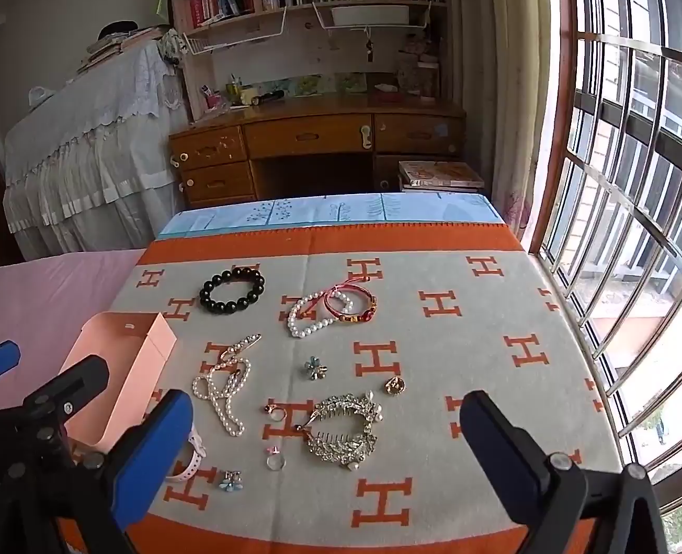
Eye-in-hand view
Q: What's the camera's distance to the spot at <149, 158>?
A) 637mm B) 1163mm
A: B) 1163mm
Q: What's the camera's distance to the spot at <356, 164>?
A) 1295mm B) 889mm
A: A) 1295mm
Q: What's the camera's distance to the spot at <310, 473>?
A) 463mm B) 236mm
A: B) 236mm
Q: What's the camera's distance to the spot at <400, 452>?
A) 537mm B) 246mm C) 112mm D) 1173mm
A: B) 246mm
